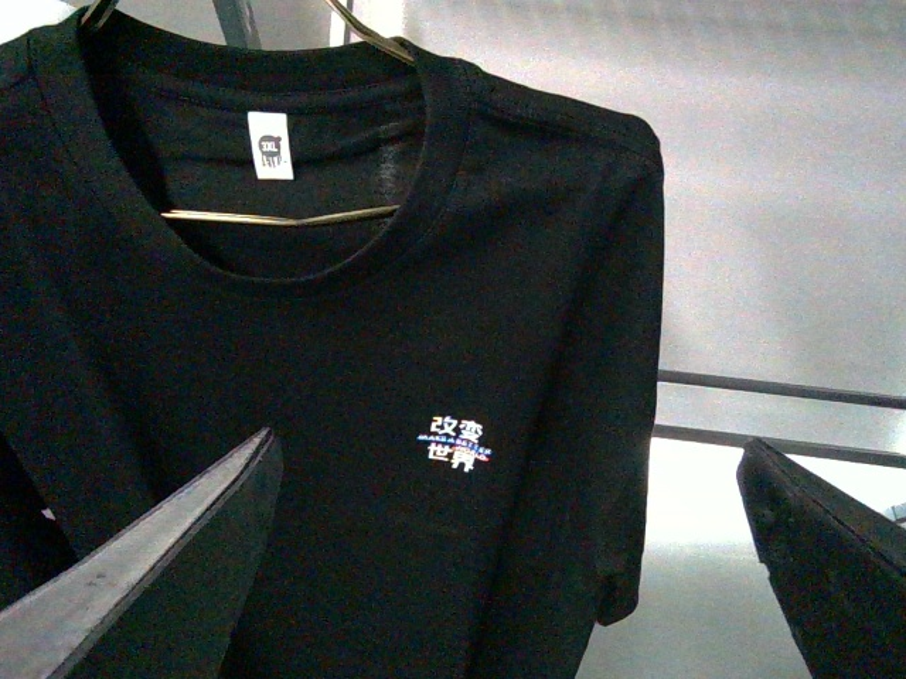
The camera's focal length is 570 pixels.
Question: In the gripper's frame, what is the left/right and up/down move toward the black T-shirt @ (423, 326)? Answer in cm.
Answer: left: 2.4; down: 7.2

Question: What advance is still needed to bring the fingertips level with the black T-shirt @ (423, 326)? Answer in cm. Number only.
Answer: 19.1

